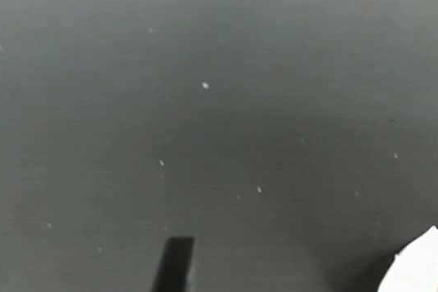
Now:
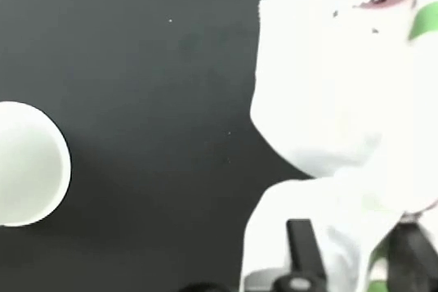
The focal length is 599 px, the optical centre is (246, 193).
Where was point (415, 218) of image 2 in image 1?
moved
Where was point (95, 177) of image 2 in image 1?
out of view
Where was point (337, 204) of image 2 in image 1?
moved
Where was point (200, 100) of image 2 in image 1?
out of view
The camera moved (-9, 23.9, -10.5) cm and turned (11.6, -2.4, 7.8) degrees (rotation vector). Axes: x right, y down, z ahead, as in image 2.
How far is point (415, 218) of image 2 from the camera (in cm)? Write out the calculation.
Same point in image 1: it moved, so can't triangulate
Estimated depth ≈ 16.3 cm
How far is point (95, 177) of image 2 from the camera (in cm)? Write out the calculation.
Same point in image 1: out of view, so can't triangulate
Estimated depth ≈ 43.9 cm
